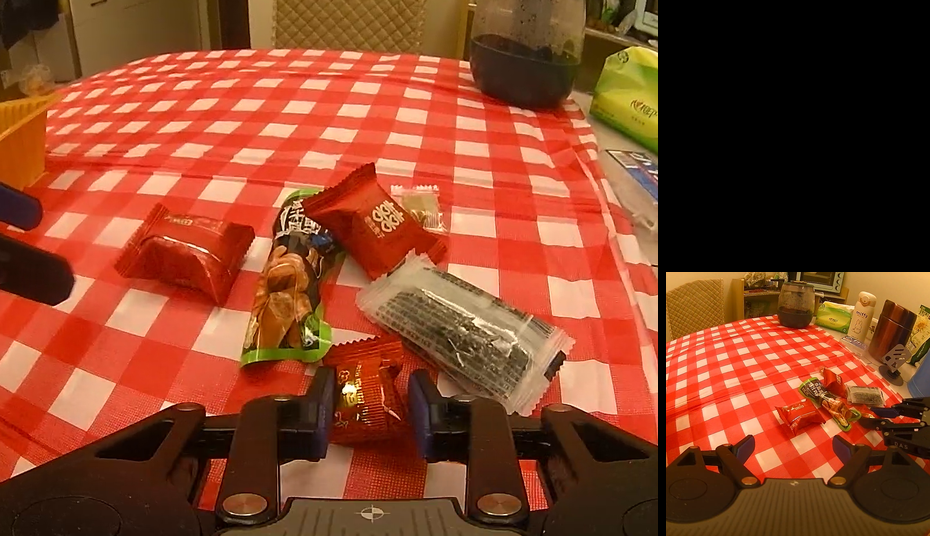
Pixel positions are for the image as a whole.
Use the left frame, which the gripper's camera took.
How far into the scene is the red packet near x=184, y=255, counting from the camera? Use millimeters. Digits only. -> 205
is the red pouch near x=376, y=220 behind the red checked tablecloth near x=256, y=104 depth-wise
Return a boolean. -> false
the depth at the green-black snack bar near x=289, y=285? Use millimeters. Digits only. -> 189
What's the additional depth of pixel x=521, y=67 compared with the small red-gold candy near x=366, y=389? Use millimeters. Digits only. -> 248
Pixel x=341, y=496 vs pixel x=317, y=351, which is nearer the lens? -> pixel x=341, y=496
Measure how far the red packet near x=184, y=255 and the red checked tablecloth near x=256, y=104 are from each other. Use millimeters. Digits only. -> 265
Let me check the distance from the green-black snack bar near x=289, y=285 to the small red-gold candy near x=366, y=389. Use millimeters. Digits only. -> 70
